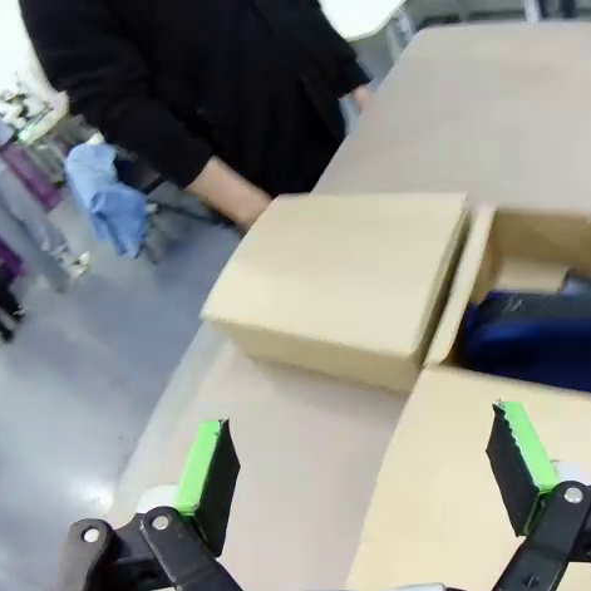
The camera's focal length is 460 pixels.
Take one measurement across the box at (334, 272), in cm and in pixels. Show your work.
Real span ≈ 18.7 cm
Edges: (312, 369), (353, 196)
Span in pixels = √((353 - 312)² + (369 - 196)²) = 178 px
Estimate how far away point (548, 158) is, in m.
0.537
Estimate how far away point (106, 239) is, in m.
2.142
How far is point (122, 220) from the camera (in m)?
2.070
